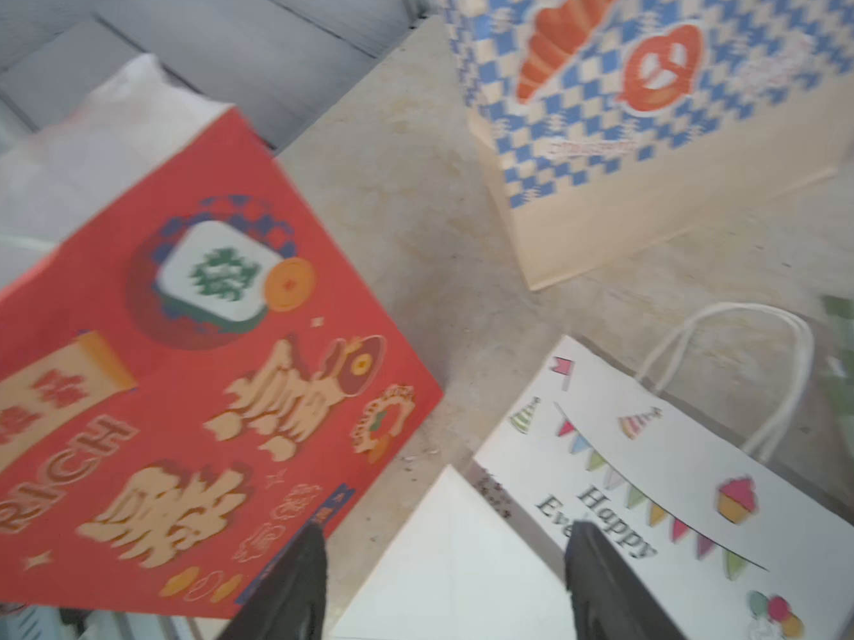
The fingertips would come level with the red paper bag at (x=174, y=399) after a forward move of 8.4 centimeters.
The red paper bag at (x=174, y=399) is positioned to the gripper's left.
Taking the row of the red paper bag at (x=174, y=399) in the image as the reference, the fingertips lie below it.
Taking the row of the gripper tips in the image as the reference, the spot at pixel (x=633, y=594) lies below it.
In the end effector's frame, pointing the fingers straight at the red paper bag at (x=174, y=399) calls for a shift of 12.2 centimeters left and 3.6 centimeters down.
